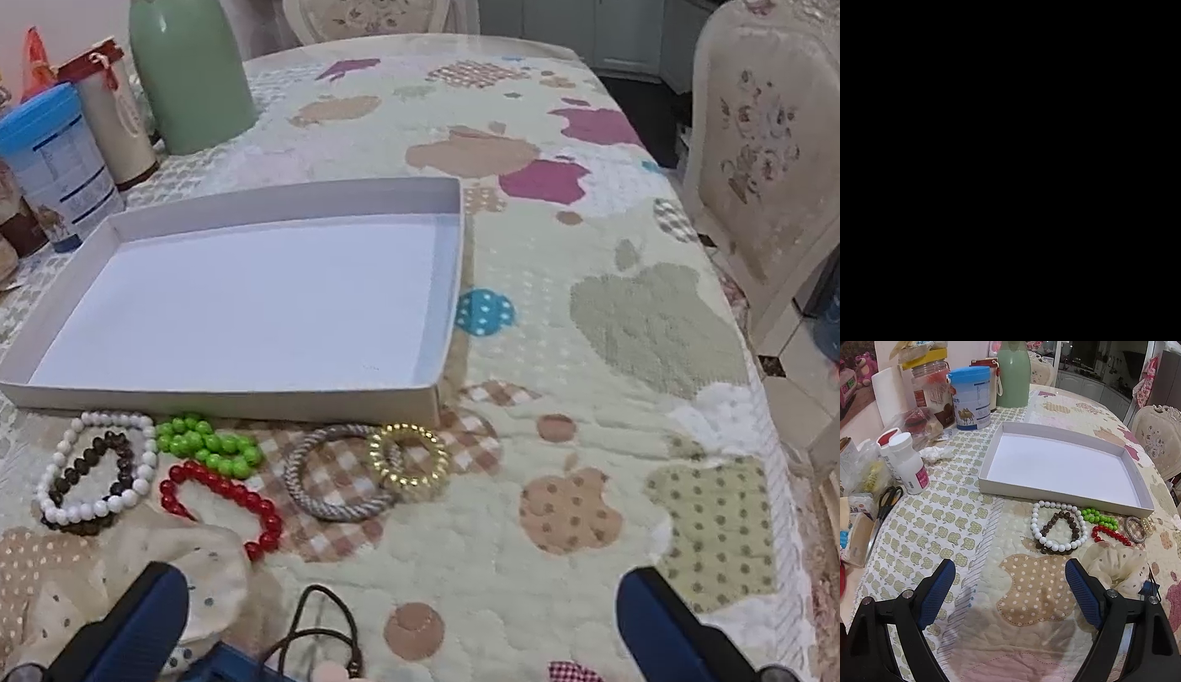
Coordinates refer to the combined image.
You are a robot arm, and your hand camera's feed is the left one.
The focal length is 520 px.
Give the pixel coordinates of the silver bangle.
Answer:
(338, 479)

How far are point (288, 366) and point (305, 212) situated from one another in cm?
16.4

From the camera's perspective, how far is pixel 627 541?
21.3cm

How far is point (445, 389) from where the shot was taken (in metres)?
0.284

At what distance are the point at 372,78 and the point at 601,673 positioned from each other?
756mm

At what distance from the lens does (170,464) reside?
26.4 centimetres

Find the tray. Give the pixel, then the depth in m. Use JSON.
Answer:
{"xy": [219, 402], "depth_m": 0.264}

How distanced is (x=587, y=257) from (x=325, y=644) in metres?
0.300

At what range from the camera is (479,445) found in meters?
0.257

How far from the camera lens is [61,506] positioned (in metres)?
0.248

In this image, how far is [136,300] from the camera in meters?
0.374

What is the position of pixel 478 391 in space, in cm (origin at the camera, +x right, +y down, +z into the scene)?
(3.2, 2.7, 28.1)

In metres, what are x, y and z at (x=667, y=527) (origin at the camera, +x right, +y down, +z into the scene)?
(0.120, 0.085, 0.214)

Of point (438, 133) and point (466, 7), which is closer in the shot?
point (438, 133)

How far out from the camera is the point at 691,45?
7.391ft

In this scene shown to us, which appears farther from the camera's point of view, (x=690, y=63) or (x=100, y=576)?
(x=690, y=63)

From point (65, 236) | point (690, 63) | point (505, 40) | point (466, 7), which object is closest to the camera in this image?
point (65, 236)

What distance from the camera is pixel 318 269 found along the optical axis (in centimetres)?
36.6

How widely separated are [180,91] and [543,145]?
42.5 cm
